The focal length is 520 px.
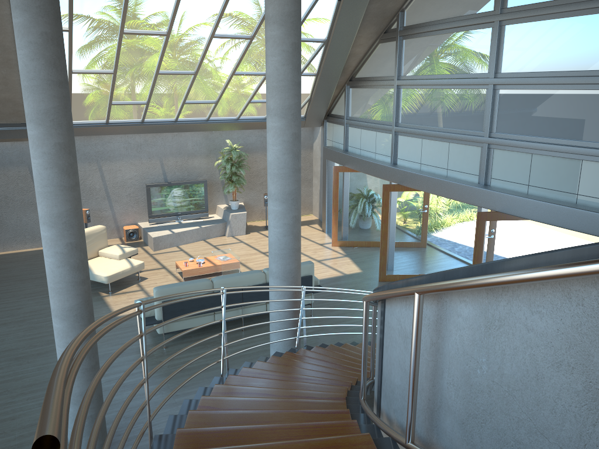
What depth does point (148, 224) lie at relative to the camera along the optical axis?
13.3 m

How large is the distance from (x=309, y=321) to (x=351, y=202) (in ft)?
14.7

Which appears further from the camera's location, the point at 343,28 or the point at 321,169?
the point at 321,169

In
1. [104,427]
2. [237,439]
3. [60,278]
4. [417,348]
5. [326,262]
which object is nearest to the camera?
[417,348]

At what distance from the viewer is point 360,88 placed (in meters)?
11.6

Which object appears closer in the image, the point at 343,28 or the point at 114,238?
the point at 343,28

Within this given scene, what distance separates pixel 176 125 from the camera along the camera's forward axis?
12.2m

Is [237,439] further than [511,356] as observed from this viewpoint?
Yes

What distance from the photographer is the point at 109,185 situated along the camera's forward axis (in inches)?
512

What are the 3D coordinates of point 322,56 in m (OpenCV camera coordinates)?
(0.46, -3.45, 10.63)

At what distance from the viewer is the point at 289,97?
546 cm

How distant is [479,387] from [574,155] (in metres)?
5.92

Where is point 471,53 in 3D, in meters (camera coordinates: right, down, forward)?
(2.71, -2.70, 8.19)

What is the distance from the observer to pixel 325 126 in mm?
14193

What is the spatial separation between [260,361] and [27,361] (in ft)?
14.2

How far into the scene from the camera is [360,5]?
29.8 ft

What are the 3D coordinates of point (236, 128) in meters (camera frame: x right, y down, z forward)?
(-1.59, -2.44, 13.15)

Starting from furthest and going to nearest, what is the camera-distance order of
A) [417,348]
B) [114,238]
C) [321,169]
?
[321,169] > [114,238] > [417,348]

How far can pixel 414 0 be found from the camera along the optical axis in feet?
30.6

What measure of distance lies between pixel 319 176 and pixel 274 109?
9.58 meters

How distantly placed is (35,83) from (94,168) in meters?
8.79

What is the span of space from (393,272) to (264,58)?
4.96 metres

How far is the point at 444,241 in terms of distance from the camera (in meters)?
10.3
